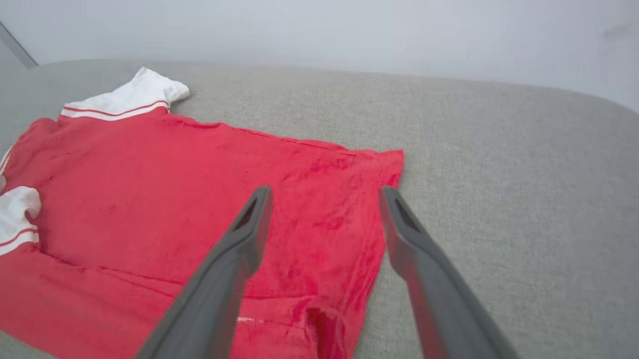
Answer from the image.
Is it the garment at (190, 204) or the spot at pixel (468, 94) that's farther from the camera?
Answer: The spot at pixel (468, 94), by depth.
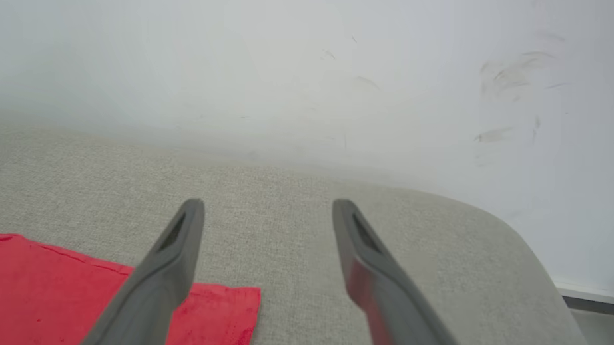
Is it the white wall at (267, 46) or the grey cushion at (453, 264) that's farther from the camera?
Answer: The white wall, by depth.
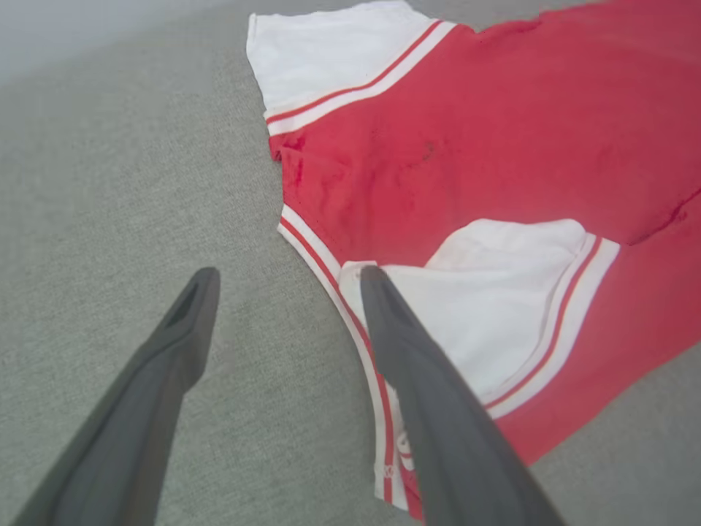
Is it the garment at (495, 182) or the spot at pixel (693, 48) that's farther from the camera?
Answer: The spot at pixel (693, 48), by depth.
